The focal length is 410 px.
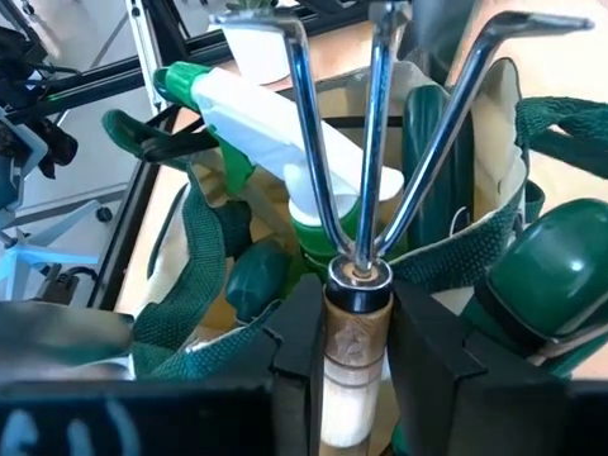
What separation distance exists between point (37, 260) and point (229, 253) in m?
1.687

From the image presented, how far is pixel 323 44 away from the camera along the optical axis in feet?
1.678

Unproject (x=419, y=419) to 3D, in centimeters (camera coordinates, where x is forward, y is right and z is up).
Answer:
(7.7, 2.2, -3.6)

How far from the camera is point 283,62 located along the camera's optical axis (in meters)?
0.471

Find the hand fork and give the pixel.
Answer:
(374,141)

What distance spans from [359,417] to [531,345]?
49mm

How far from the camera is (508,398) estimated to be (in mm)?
48

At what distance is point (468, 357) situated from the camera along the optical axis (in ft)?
0.212

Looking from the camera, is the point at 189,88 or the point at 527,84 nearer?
the point at 189,88

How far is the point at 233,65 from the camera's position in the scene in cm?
54.6

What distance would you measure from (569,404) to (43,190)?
2.479 metres

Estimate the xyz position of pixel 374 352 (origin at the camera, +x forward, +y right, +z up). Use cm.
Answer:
(10.0, 1.7, -3.0)

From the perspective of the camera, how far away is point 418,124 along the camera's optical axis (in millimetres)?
171

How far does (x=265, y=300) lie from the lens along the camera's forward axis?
0.530 ft

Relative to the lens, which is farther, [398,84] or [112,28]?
[112,28]

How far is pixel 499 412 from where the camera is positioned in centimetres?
5.0

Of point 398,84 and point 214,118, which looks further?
point 398,84

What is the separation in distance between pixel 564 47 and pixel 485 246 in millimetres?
347
